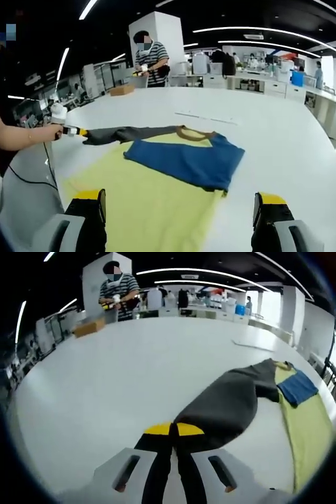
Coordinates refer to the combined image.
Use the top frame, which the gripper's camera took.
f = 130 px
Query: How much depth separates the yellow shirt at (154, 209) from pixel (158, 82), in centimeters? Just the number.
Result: 140.2
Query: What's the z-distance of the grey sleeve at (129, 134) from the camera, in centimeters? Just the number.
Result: 47.2
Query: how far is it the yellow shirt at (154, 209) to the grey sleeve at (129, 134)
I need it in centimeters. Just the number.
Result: 31.7
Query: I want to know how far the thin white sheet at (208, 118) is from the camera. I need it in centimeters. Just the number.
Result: 52.7
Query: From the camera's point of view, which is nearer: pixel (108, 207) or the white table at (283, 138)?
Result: pixel (108, 207)
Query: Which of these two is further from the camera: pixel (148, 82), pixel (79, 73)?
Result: pixel (79, 73)
